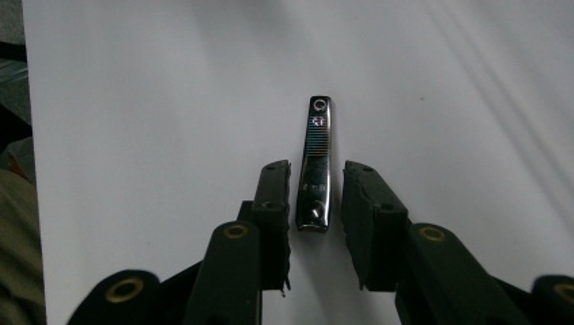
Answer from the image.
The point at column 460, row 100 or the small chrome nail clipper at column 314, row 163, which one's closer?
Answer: small chrome nail clipper at column 314, row 163
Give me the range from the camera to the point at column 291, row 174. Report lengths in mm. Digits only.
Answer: 120
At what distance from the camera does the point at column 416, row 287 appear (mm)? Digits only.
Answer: 63
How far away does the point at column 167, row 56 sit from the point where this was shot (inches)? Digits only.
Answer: 5.7
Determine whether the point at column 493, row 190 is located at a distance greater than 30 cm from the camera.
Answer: no
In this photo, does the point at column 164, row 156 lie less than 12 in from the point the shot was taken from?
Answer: yes
